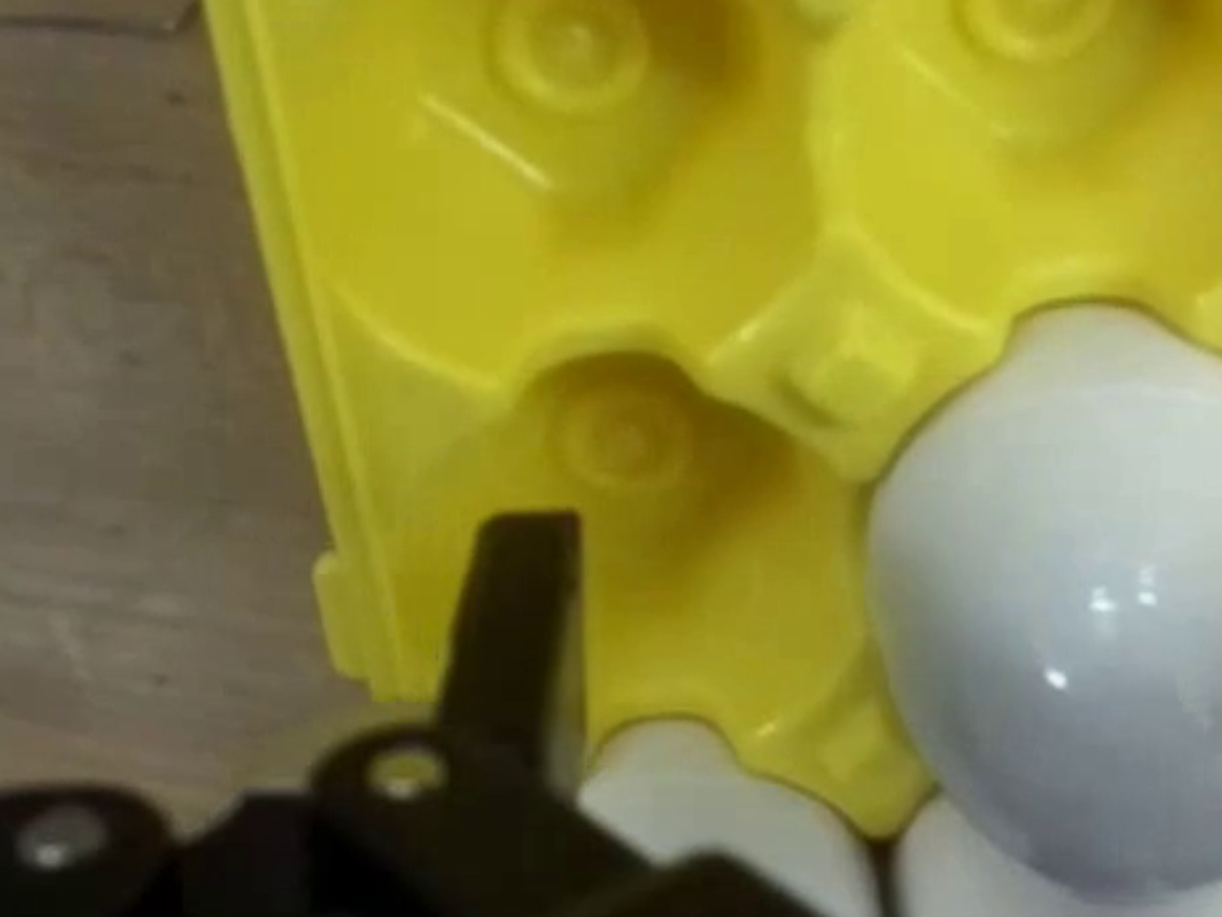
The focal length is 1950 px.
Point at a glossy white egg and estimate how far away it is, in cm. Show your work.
Pixel: (1095, 524)
Endpoints: (1070, 310), (1135, 896)
Span in pixels = √((1135 − 1070)² + (896 − 310)²) = 590 px
Real span ≈ 5.4 cm
Depth = focal length × real span / span in pixels = 1950 × 5.4 / 590 = 17.8 cm
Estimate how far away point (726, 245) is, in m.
0.185
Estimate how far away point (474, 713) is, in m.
0.125
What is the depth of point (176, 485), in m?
0.224
